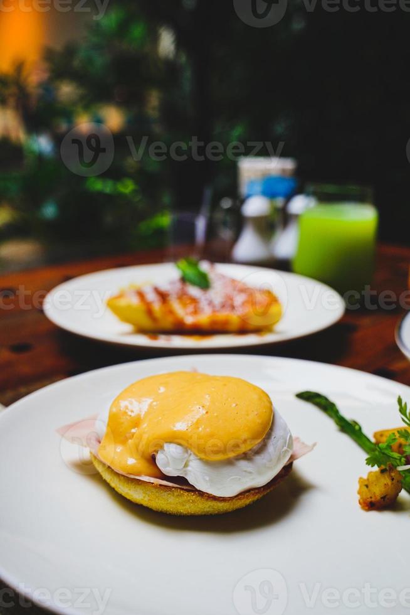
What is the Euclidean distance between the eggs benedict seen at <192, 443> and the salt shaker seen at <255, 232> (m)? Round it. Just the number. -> 0.48
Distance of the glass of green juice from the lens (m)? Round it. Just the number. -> 0.75
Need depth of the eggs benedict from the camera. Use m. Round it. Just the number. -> 0.40
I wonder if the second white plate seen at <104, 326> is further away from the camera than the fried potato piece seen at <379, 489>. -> yes
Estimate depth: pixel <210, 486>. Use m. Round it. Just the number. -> 0.40
